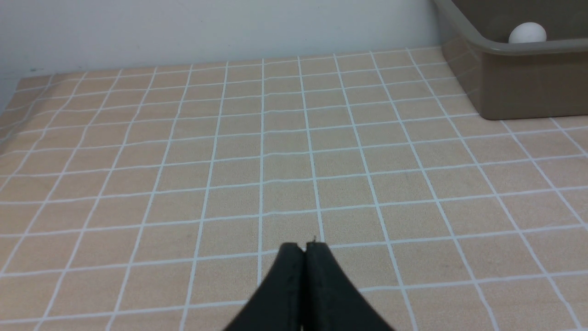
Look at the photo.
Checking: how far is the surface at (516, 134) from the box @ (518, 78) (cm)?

~5.3 cm.

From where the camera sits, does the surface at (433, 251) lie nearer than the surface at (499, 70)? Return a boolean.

True

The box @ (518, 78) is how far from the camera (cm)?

~36.5 cm.

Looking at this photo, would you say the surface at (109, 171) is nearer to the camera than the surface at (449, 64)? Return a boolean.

True

